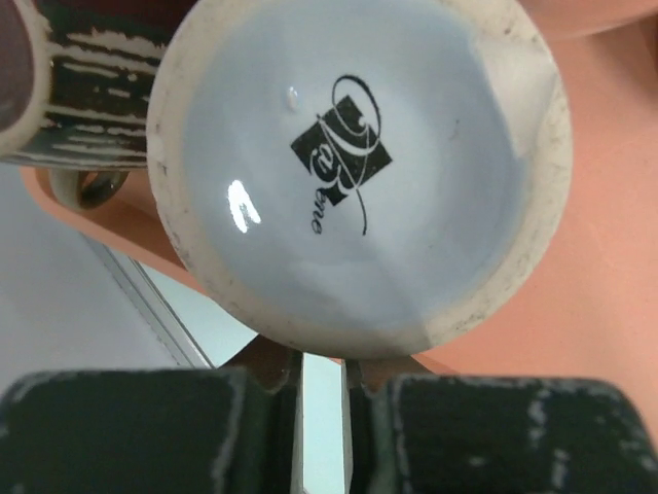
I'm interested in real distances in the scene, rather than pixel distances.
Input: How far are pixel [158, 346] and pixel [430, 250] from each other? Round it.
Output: Around 24 centimetres.
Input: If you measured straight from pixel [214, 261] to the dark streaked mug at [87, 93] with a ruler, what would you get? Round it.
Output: Around 4 centimetres.
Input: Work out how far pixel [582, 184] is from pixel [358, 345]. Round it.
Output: Around 12 centimetres.
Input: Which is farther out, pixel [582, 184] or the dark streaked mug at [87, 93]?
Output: Pixel [582, 184].
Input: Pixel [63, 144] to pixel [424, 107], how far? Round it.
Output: Around 7 centimetres.
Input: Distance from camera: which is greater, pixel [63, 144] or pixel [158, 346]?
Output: Pixel [158, 346].
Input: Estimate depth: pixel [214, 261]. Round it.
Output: Around 8 centimetres.
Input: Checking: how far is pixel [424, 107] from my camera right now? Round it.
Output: Around 7 centimetres.
